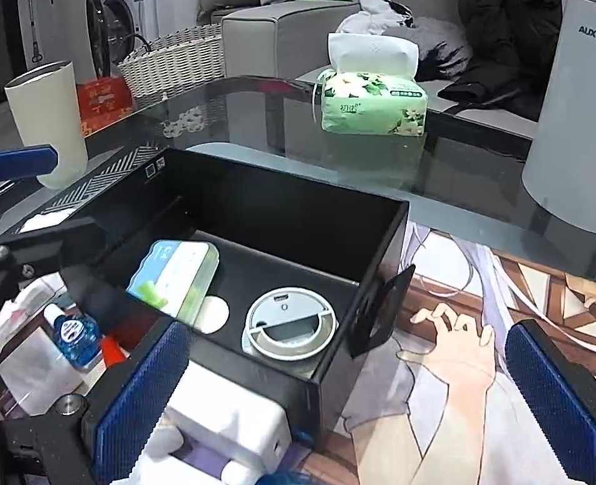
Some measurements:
The black open box at (324, 388) — depth? In cm, please.
13.0
From where the camera sits, does the spot at (341, 95) lie nearer than the white charger at (230, 416)?
No
Does the camera see the teal-and-white case at (174, 272) at a greater distance than the green tissue pack at (371, 105)?
No
